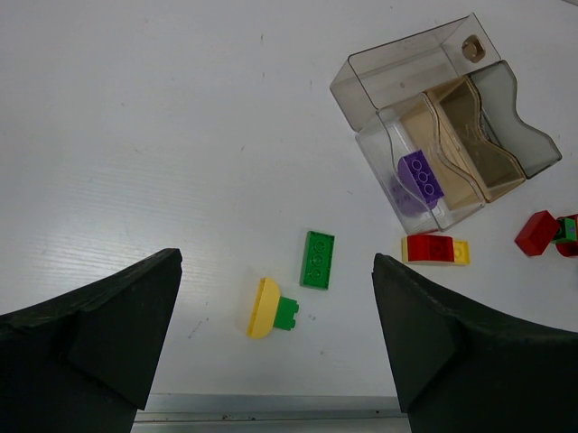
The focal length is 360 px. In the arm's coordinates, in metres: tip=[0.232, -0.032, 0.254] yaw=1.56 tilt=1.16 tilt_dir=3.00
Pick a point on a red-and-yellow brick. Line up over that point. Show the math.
Red-and-yellow brick: pixel (433, 248)
Where the gripper would land: (217, 290)
Error right in the picture ≈ 0.252 m
Error up in the picture ≈ 0.055 m
Picture right, in the arm's axes = (cos(yaw), sin(yaw)) = (cos(1.56), sin(1.56)) = (0.011, 1.000)
Picture up, in the arm's axes = (-sin(yaw), cos(yaw)) = (-1.000, 0.011)
Move = error right × picture right + error up × picture up = 0.252 × (0.011, 1.000) + 0.055 × (-1.000, 0.011) = (-0.052, 0.253) m
Target = tip + move = (0.232, -0.032) + (-0.052, 0.253) = (0.180, 0.221) m
Length of the move = √((-0.052)² + 0.253²) = 0.258 m
Already lined up (within 0.02 m)? 0.258 ≥ 0.02, so no
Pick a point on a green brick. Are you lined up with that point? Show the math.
Green brick: pixel (316, 258)
Where the gripper would land: (217, 290)
Error right in the picture ≈ 0.111 m
Error up in the picture ≈ 0.039 m
Picture right, in the arm's axes = (cos(yaw), sin(yaw)) = (cos(1.56), sin(1.56)) = (0.011, 1.000)
Picture up, in the arm's axes = (-sin(yaw), cos(yaw)) = (-1.000, 0.011)
Move = error right × picture right + error up × picture up = 0.111 × (0.011, 1.000) + 0.039 × (-1.000, 0.011) = (-0.038, 0.111) m
Target = tip + move = (0.232, -0.032) + (-0.038, 0.111) = (0.194, 0.079) m
Length of the move = √((-0.038)² + 0.111²) = 0.117 m
Lined up (within 0.02 m)? 0.117 ≥ 0.02, so no
